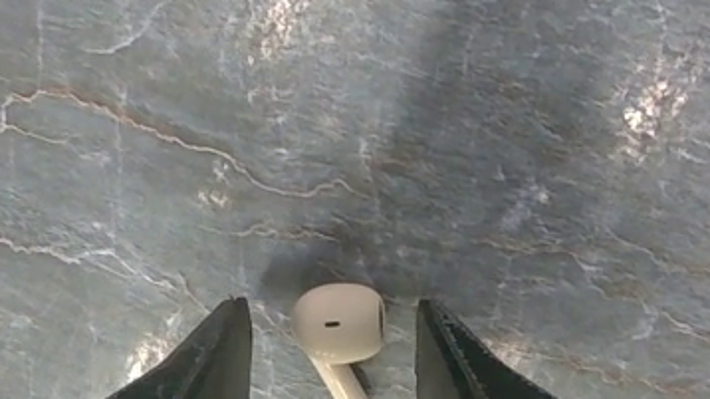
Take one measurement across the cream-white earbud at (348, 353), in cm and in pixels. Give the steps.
Real span ≈ 1.4 cm
Opposite edges: (306, 353), (377, 353)
Apparent span = 377 - 306 = 71 px
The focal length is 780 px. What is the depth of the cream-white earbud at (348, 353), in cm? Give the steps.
Depth = focal length × real span / apparent span = 780 × 1.4 / 71 = 15.4 cm
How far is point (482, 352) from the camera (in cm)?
11.4
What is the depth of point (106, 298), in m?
0.167
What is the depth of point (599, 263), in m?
0.141
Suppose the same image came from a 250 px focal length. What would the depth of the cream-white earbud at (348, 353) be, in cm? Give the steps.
Depth = focal length × real span / apparent span = 250 × 1.4 / 71 = 4.9 cm
